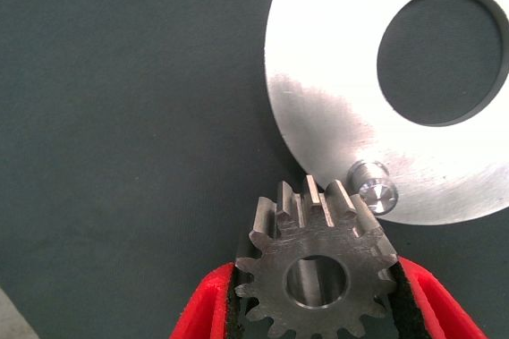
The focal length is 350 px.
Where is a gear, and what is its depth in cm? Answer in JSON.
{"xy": [318, 240], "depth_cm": 8.2}
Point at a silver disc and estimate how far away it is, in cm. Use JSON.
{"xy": [455, 173], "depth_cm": 14.3}
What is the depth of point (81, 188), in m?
0.17
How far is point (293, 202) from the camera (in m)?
0.09
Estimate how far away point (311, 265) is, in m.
0.10
